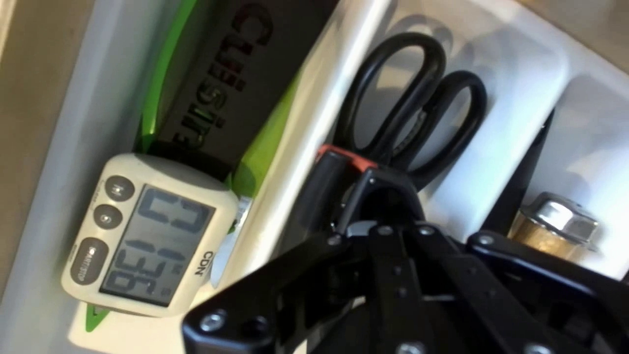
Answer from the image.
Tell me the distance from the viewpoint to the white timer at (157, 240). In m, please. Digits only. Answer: 0.175
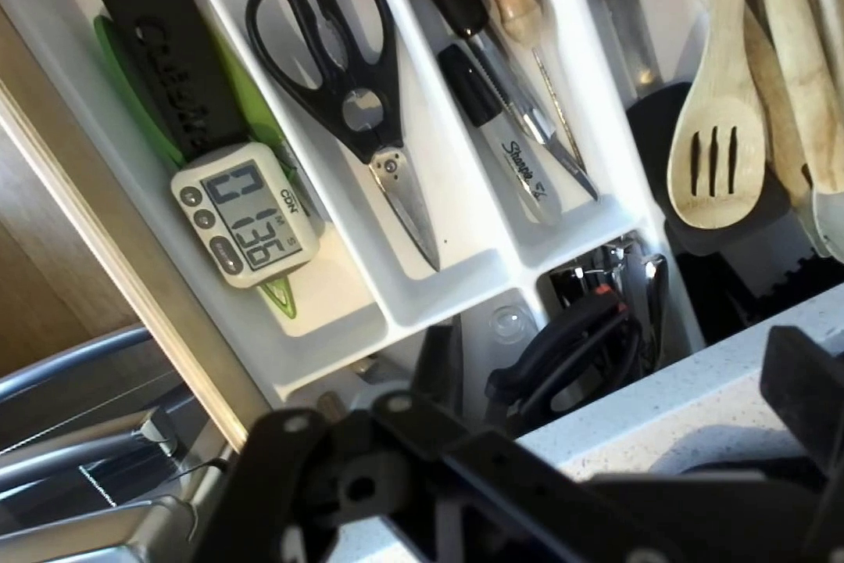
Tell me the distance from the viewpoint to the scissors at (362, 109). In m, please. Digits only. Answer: 0.361
